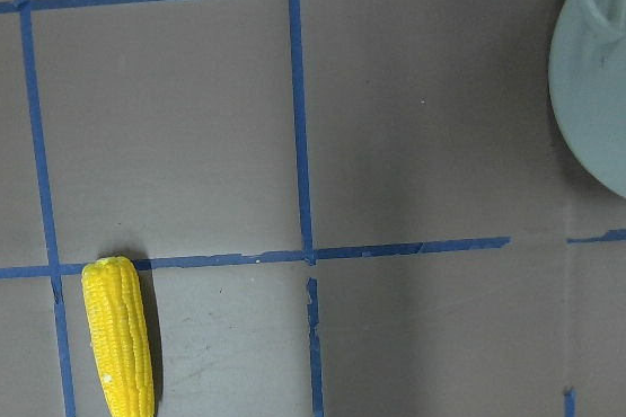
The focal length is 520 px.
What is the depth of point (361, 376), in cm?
50.7
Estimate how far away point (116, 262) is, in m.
0.469
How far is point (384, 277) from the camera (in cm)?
49.4
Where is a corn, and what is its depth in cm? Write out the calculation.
Pixel: (111, 283)
Edges: (92, 349), (147, 340)
Apparent size = sqrt((147 - 92)**2 + (349 - 340)**2) = 56 px
True size ~ 4.8 cm
Depth = focal length * true size / apparent size = 520 * 4.8 / 56 = 44.6 cm
